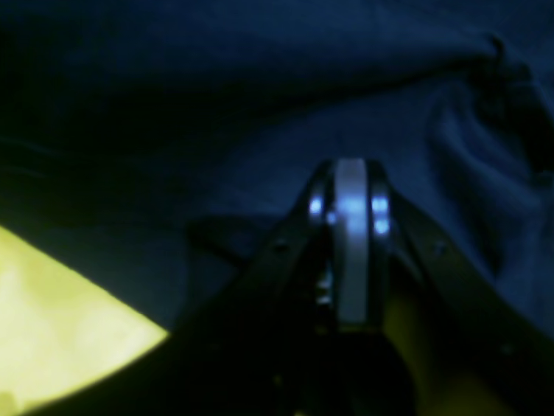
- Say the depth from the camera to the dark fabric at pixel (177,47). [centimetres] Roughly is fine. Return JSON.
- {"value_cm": 13}
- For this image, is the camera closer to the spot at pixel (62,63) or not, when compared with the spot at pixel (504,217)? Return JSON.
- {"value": true}
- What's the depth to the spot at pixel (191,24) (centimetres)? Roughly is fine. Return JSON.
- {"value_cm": 13}
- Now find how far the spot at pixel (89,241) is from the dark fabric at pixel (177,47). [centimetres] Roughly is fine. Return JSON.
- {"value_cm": 7}
